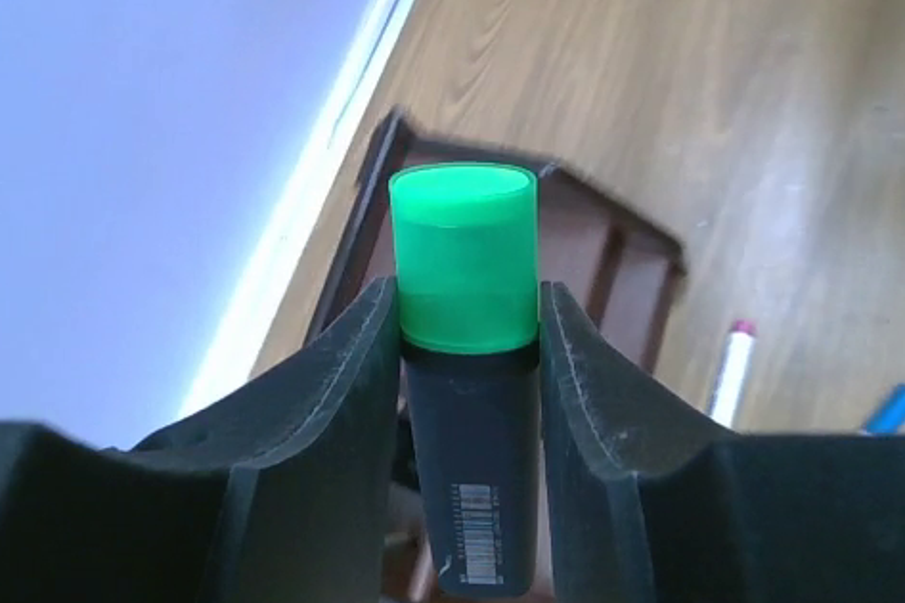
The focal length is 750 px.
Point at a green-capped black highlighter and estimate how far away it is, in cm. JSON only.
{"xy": [463, 249], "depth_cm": 12.9}
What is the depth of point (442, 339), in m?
0.13
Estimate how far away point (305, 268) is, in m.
0.49
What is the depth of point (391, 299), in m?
0.13
